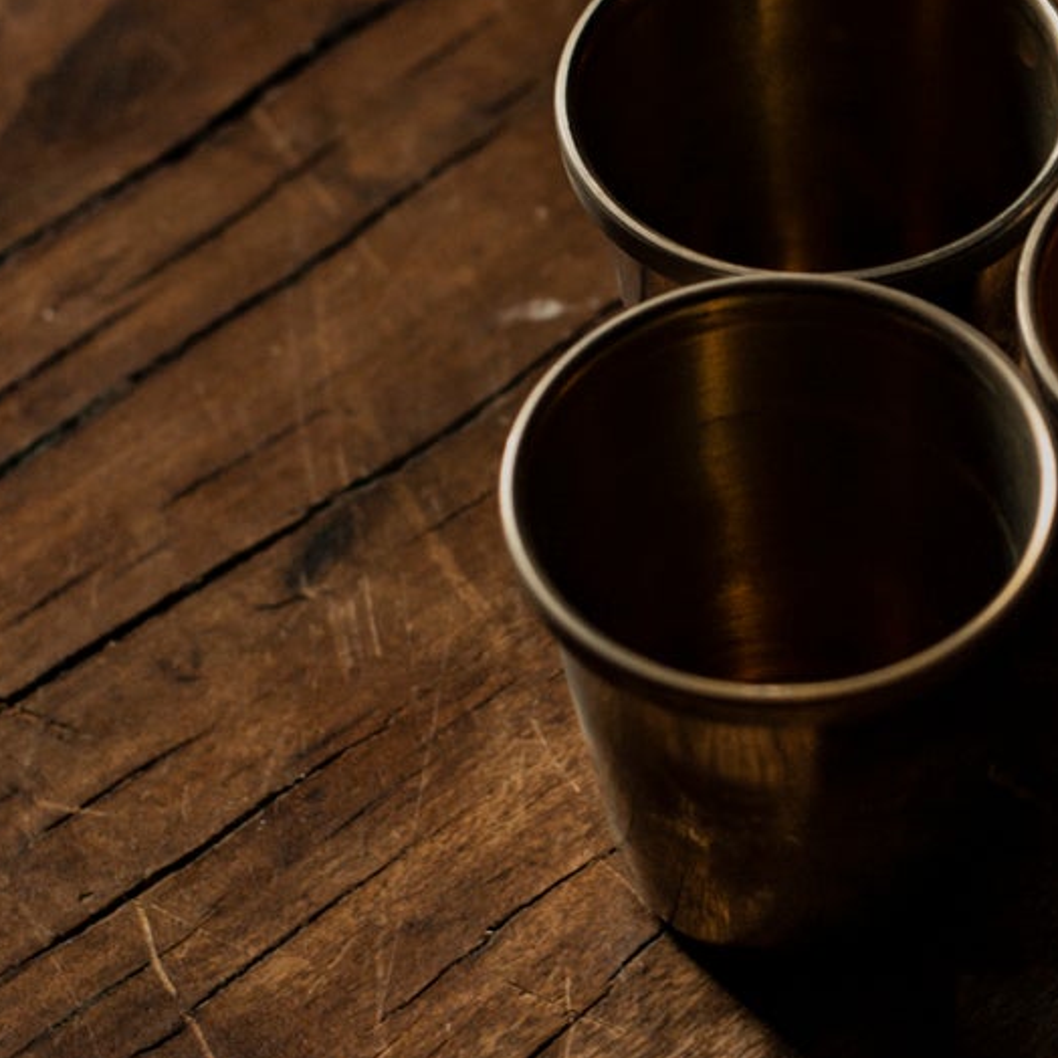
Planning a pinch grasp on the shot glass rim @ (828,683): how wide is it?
3.8 cm wide.
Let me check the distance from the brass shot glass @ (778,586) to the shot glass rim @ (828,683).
1.8 cm
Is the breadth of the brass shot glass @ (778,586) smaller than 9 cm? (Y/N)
Y
